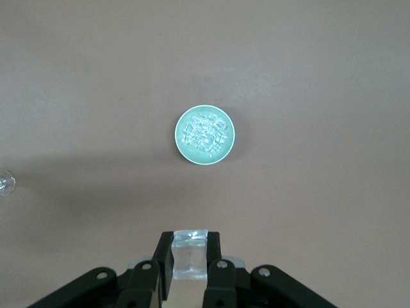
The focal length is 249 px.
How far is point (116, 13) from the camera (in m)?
0.561
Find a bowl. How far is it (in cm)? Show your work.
Position in the image: (181, 147)
Edge pixels: (183, 113), (226, 156)
Size in pixels = √((226 - 183)² + (156 - 113)²) = 61 px
Actual size ≈ 13.6 cm
Depth = focal length × actual size / size in pixels = 249 × 13.6 / 61 = 55.5 cm
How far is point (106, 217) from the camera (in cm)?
64.3
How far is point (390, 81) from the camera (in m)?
0.587
